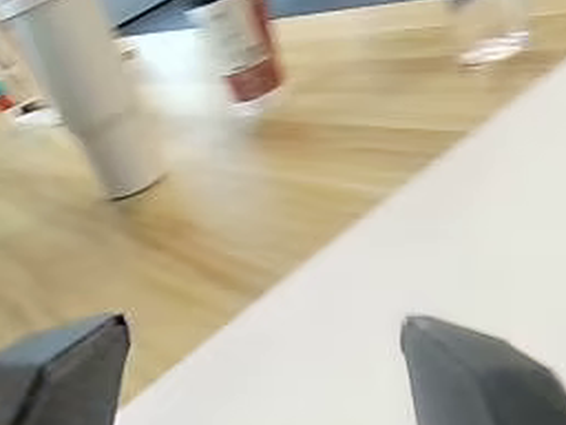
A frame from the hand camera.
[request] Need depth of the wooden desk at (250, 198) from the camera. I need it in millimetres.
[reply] 504mm.
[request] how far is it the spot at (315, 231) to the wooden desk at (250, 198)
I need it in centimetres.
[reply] 9.2cm.
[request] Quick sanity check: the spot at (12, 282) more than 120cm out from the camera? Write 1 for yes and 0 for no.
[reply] 0
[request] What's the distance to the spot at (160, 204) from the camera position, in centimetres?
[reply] 54.9cm.
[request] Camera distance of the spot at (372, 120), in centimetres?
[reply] 54.7cm.
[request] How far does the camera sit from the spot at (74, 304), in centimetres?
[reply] 44.9cm.
